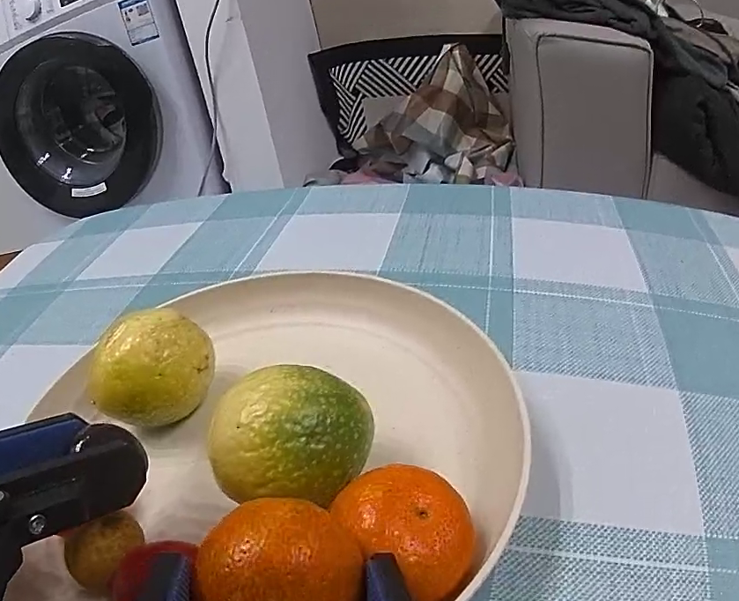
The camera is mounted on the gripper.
The depth of the spot at (353, 380) is 220 millimeters.
As for the spot at (473, 458) and the spot at (466, 307), the farther away is the spot at (466, 307).
In the real scene, the spot at (289, 503) and the spot at (177, 80) are separated by 1103 millimeters, point to point.
The spot at (194, 422) is at a depth of 212 millimeters.
